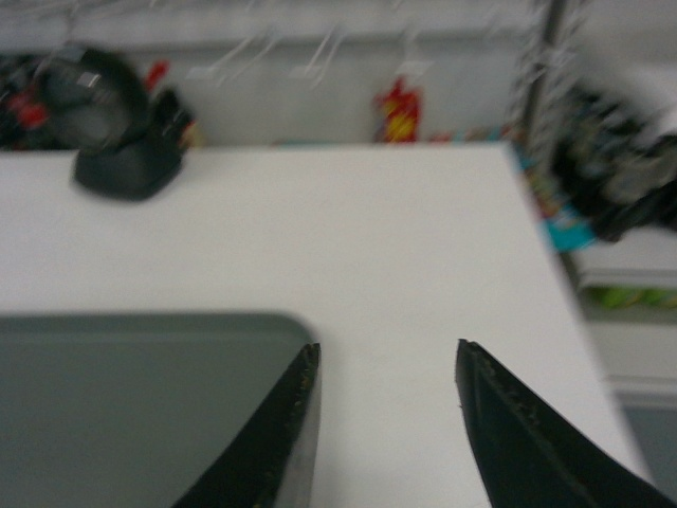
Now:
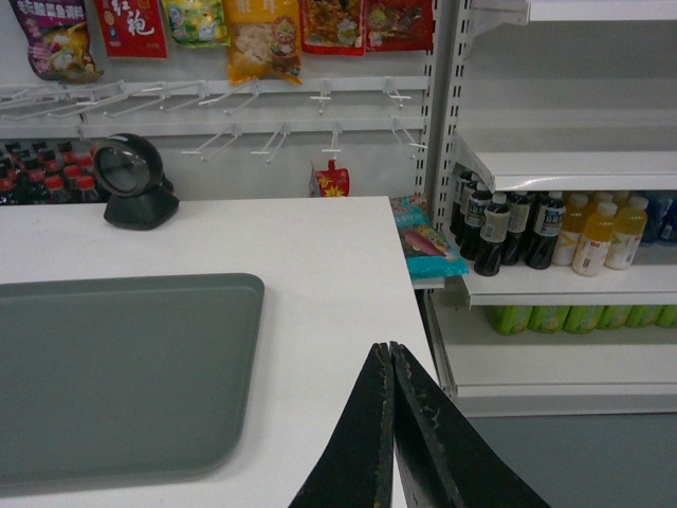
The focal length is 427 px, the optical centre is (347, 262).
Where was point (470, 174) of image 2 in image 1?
[599, 94]
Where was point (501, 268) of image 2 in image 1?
[629, 230]
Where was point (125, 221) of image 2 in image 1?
[103, 189]
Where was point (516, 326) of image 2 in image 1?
[624, 300]
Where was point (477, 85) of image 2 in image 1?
out of view
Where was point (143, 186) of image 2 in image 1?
[119, 135]
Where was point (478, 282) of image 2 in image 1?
[599, 253]
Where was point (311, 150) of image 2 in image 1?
[372, 63]
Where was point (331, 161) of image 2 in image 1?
[399, 79]
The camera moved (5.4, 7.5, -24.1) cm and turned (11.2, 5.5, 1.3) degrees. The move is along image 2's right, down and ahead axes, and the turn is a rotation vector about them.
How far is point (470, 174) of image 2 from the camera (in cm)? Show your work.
Match in image 1: (599, 94)
Lens distortion: small
With the camera's turn undone = (599, 94) rotated by (-11.2, -5.5, -1.3) degrees = (532, 186)
Parallax in x = 532 - 470 = 62 px
Pixels from centre = 532 - 347 = 185 px
Depth = (focal length * move right - pixels from centre * move ahead) / parallax = (427 * 5.4 - 185 * (-24.1)) / 62 = (2305.8 - (-4458.5)) / 62 = 6764.3 / 62 = 109.1 cm
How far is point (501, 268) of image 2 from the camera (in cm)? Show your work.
Match in image 1: (629, 230)
Lens distortion: small
With the camera's turn undone = (629, 230) rotated by (-11.2, -5.5, -1.3) degrees = (574, 308)
Parallax in x = 574 - 501 = 73 px
Pixels from centre = 574 - 347 = 227 px
Depth = (focal length * move right - pixels from centre * move ahead) / parallax = (427 * 5.4 - 227 * (-24.1)) / 73 = (2305.8 - (-5470.7)) / 73 = 7776.5 / 73 = 106.5 cm
